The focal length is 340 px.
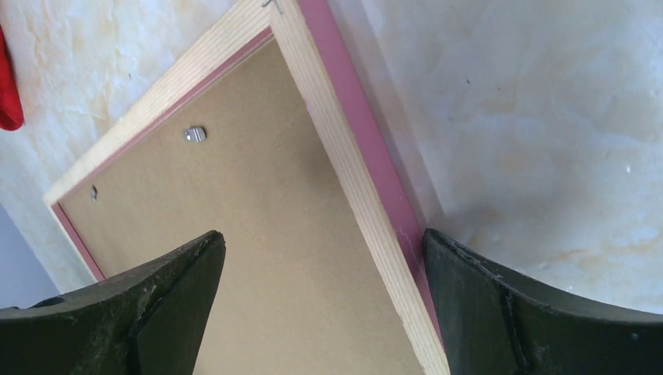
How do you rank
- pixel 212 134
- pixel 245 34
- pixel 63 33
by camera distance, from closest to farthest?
pixel 245 34, pixel 212 134, pixel 63 33

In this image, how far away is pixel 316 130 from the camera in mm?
156

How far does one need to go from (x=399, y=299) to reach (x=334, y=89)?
0.095 metres

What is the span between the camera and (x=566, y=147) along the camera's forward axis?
0.354 feet

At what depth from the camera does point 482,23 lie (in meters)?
0.107

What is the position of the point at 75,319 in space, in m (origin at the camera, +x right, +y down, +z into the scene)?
(-0.047, 0.024, 0.061)

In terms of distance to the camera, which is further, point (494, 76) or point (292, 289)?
point (292, 289)

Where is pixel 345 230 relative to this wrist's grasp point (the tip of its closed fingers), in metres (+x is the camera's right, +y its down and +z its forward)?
(0.011, 0.000, 0.021)

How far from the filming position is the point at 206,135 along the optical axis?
20.3 centimetres

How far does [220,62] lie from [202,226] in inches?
5.12

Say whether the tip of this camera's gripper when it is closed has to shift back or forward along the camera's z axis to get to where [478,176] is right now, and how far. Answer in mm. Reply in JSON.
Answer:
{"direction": "back", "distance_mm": 22}

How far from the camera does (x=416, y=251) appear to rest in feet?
0.480

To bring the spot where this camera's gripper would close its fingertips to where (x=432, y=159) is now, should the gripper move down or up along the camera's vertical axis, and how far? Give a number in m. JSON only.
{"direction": "up", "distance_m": 0.032}

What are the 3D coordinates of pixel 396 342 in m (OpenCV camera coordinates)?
(0.035, 0.081, 0.179)

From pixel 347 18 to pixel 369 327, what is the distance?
0.154 metres

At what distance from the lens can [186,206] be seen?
0.249m

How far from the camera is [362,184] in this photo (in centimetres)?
14.0

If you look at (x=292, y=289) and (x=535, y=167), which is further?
(x=292, y=289)

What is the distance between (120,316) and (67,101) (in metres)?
0.312

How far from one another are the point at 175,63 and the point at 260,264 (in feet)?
0.429

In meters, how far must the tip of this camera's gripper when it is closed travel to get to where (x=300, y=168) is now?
0.040

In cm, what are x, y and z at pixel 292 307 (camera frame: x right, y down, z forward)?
(-2.6, 7.7, 22.1)

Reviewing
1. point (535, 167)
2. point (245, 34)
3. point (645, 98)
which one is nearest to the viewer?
point (645, 98)

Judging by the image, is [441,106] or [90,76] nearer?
[441,106]

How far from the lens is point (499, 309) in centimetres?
8.3

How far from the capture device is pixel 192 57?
0.174 metres
